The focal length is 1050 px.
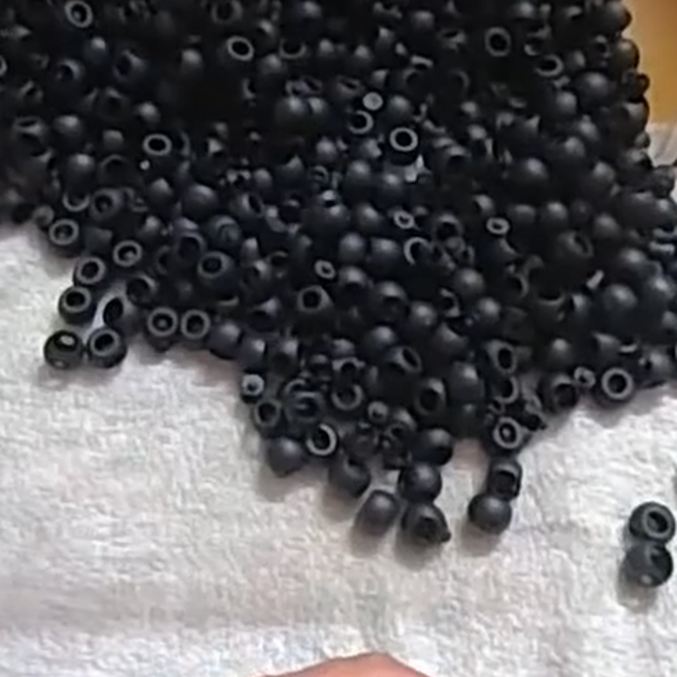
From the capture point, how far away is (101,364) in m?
0.404

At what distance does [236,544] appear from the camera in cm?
38.7

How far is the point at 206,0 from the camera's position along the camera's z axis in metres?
0.402

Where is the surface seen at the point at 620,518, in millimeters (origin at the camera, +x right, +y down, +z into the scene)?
(102, 64, 394)

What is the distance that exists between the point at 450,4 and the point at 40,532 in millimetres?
271

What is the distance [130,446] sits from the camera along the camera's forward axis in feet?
1.299

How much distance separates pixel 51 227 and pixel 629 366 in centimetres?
23.3

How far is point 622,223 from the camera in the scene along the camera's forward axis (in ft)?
1.338

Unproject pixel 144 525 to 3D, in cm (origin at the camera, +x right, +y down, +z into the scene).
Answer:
(-7.1, 6.8, 38.8)

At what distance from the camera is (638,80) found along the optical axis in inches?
16.53

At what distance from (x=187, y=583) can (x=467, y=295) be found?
0.484 feet

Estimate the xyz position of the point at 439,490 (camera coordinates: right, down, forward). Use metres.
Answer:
(0.037, 0.055, 0.392)

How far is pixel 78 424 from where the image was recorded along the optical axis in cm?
39.8

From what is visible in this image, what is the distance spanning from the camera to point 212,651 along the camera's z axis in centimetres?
37.4

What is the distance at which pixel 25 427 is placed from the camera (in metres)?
0.397

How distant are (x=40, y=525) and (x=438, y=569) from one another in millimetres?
146

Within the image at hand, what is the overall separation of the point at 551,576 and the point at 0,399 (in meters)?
0.215

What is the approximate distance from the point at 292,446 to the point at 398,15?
188 mm
